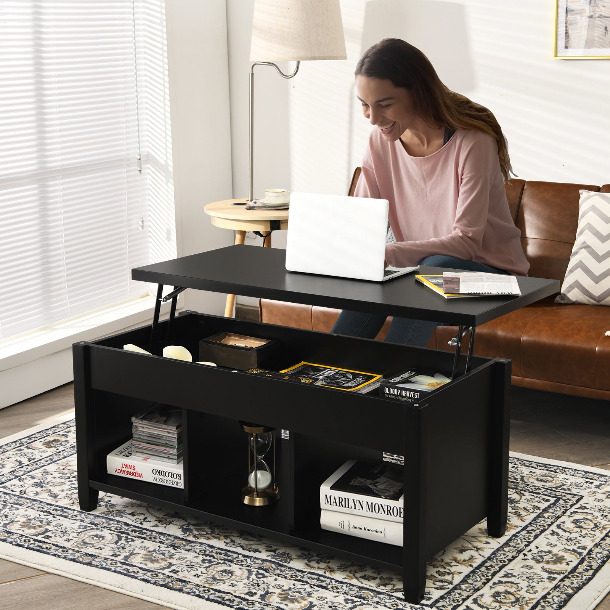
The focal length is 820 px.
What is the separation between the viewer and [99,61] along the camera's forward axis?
11.0 ft

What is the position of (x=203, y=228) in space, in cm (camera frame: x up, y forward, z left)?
(36, 393, 49)

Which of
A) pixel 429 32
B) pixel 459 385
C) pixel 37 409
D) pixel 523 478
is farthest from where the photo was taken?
pixel 429 32

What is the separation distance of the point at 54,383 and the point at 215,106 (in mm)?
1587

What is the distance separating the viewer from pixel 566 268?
2904 millimetres

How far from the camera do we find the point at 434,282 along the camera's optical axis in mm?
1810

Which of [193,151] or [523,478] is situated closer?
[523,478]

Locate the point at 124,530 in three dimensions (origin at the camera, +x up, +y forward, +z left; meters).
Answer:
(-0.54, 1.97, 0.43)

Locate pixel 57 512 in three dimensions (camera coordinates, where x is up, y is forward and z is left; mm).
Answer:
(-522, 2064, 623)

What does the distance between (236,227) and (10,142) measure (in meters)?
0.89

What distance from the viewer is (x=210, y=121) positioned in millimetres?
3908

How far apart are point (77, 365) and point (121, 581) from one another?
53cm

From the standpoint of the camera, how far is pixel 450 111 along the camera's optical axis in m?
2.44

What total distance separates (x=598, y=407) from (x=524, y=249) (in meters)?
0.61

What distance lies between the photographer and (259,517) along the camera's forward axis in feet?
6.10

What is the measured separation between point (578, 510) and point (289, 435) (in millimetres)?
819

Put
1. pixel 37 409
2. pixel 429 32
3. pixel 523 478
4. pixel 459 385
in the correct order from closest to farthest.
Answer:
pixel 459 385, pixel 523 478, pixel 37 409, pixel 429 32

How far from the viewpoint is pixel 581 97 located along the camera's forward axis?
3152 mm

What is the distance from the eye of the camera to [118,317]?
343cm

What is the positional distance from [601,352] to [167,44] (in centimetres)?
225

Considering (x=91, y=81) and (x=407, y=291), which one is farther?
(x=91, y=81)

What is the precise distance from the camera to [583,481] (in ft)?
7.36
